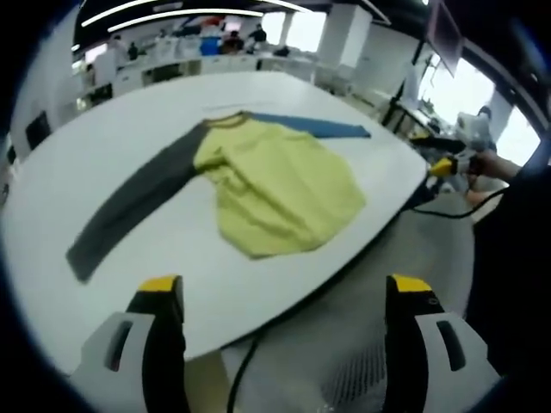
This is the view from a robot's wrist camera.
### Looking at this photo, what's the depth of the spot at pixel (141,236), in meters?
It's 0.213 m away.

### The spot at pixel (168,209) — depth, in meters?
Somewhere near 0.255 m.

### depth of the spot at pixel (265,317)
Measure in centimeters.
I'd say 19.0 cm.

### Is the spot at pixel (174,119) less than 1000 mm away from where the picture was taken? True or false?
True

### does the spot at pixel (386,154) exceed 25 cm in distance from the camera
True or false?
True

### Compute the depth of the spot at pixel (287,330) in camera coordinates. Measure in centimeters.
It's about 18.5 cm away.

